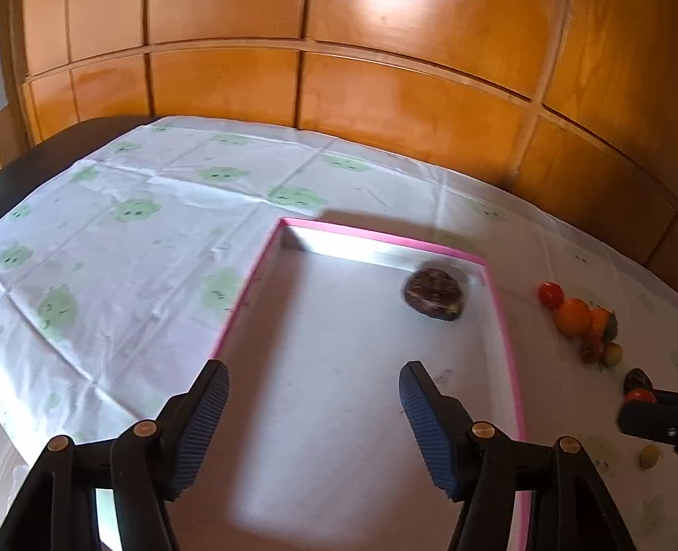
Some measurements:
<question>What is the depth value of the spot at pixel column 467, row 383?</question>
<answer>21 centimeters.</answer>
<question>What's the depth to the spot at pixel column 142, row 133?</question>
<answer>Estimated at 47 centimeters.</answer>
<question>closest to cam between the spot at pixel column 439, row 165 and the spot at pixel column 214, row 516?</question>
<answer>It looks like the spot at pixel column 214, row 516 is nearer.</answer>
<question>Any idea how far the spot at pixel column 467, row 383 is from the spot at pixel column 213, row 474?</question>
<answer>About 18 centimeters, straight-line.</answer>
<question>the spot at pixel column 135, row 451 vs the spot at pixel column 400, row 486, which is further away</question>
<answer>I think the spot at pixel column 400, row 486.</answer>
